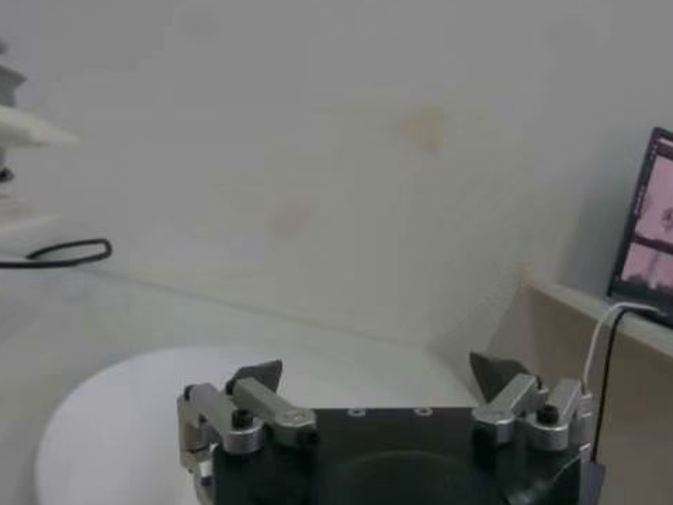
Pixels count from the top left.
Please report the distance between the lens and the plate near 101,412.
317 millimetres
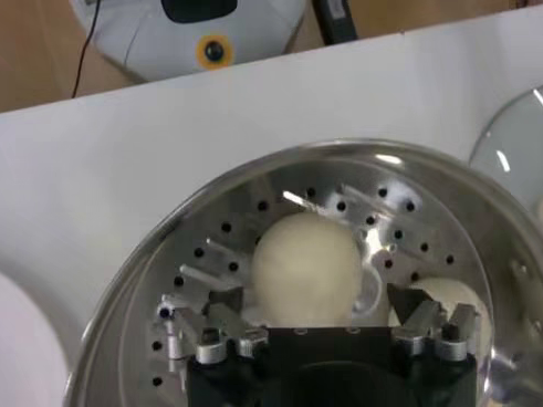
Please report the distance between the lens and the baozi near 305,269.
227 millimetres
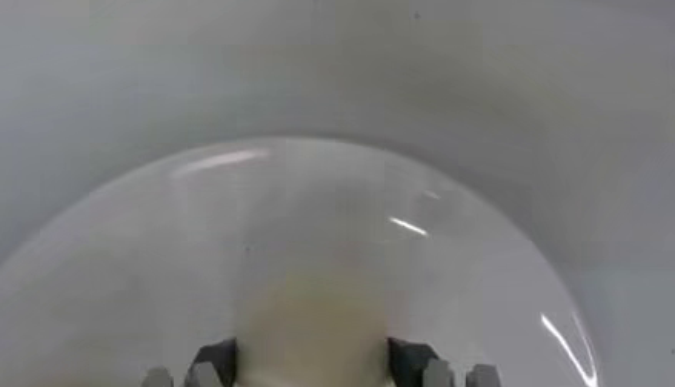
Please report the distance between the lens and the plate near 103,300.
205 millimetres
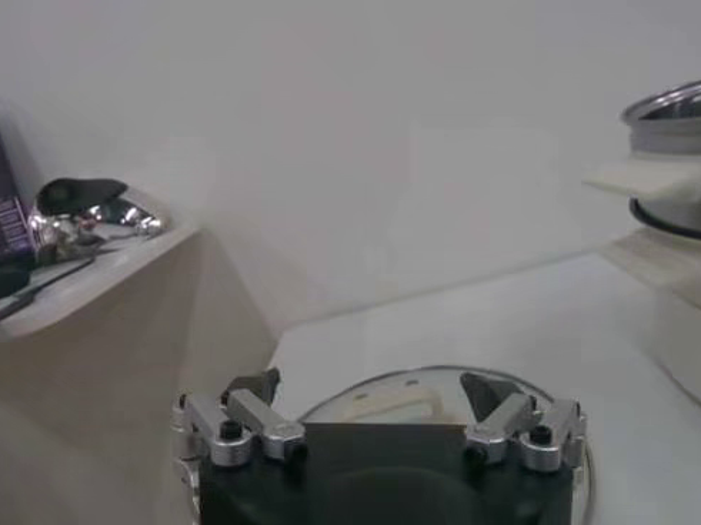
Please report the distance between the lens and the spot at 677,351.
350 millimetres
